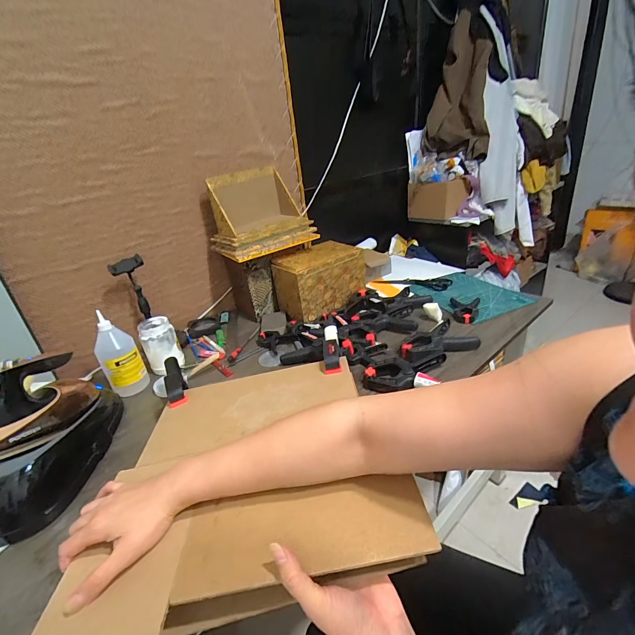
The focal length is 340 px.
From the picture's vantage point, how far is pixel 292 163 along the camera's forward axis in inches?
42.97

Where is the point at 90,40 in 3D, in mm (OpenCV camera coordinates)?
(-467, -571, 696)

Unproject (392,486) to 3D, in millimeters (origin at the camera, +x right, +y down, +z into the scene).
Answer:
(84, 187, 375)

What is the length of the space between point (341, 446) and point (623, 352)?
10.00 inches

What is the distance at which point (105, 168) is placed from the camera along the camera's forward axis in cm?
80.1

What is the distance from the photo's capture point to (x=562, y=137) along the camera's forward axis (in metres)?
1.486

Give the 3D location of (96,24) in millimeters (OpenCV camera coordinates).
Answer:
(-441, -584, 675)

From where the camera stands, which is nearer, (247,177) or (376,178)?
(247,177)

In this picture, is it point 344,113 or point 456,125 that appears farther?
point 456,125

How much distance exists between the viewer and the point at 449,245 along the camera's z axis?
165.2cm

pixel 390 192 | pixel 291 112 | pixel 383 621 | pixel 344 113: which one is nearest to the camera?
pixel 383 621

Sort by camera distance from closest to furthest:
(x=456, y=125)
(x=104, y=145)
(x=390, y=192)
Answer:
(x=104, y=145), (x=456, y=125), (x=390, y=192)

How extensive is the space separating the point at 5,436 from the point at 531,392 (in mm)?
661

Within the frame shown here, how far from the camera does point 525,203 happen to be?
1564 mm

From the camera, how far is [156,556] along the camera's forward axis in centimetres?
36.4

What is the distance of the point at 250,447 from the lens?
38.6cm

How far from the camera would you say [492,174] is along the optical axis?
146.3cm

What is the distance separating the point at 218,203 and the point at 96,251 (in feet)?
1.061

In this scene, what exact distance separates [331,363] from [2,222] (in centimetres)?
76.7

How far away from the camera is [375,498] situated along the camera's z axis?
14.53 inches

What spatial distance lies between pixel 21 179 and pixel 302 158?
0.765 metres

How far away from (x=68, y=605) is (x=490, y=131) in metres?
1.761

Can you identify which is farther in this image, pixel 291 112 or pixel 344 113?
pixel 344 113
